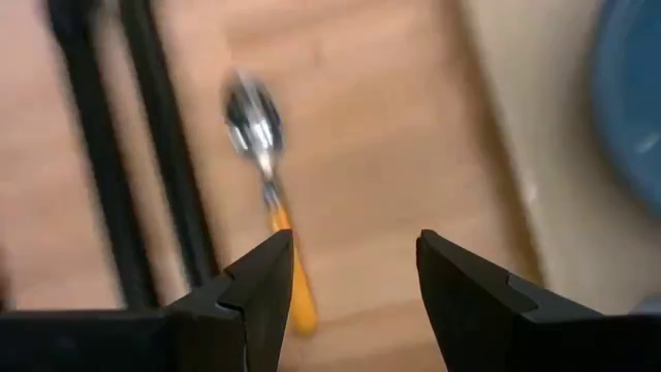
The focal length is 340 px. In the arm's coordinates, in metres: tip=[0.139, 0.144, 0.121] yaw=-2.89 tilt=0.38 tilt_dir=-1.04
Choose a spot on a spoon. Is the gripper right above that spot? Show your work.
Spoon: pixel (263, 155)
Going straight down, the gripper lands at: (367, 217)
Gap right in the picture ≈ -0.077 m
Gap up in the picture ≈ 0.046 m
Picture right, in the arm's axes = (cos(yaw), sin(yaw)) = (cos(-2.89), sin(-2.89)) = (-0.969, -0.249)
Picture up, in the arm's axes = (-sin(yaw), cos(yaw)) = (0.249, -0.969)
Move = gap right × picture right + gap up × picture up = -0.077 × (-0.969, -0.249) + 0.046 × (0.249, -0.969) = (0.086, -0.025) m
New position = tip + move = (0.139, 0.144) + (0.086, -0.025) = (0.225, 0.119) m
Length of the move = √(0.086² + (-0.025)²) = 0.090 m
Lined up (within 0.02 m)? 0.090 ≥ 0.02, so no
